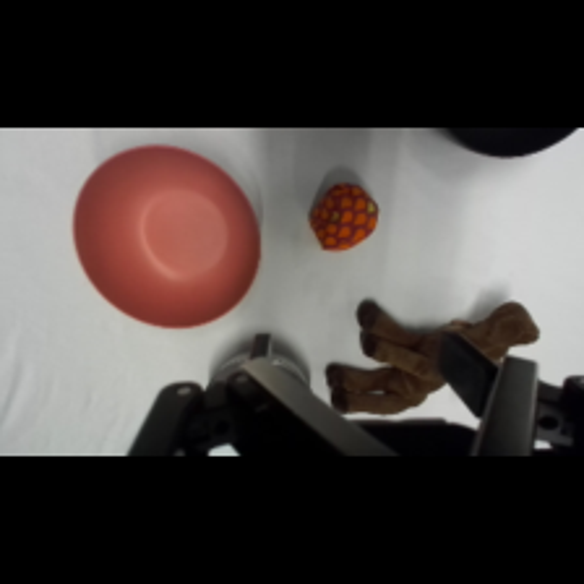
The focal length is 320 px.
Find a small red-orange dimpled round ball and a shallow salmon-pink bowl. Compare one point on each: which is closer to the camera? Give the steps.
Small red-orange dimpled round ball: pixel (345, 217), depth ≈ 30.9 cm
Shallow salmon-pink bowl: pixel (165, 235), depth ≈ 35.3 cm
Depths: 30.9 < 35.3
Closer: small red-orange dimpled round ball
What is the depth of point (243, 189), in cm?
34.1
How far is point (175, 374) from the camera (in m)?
0.412
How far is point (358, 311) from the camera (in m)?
0.392
